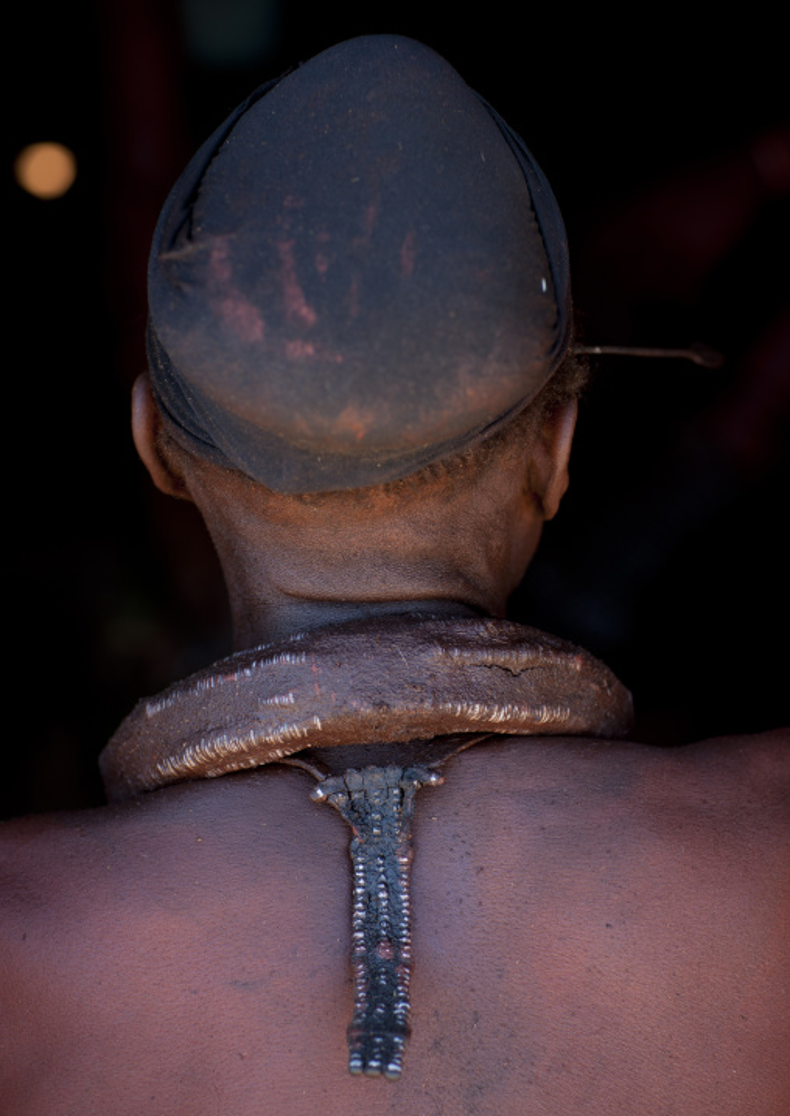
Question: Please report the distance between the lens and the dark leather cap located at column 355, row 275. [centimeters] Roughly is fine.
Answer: 64 cm.

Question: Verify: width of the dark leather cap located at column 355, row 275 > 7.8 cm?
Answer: Yes.

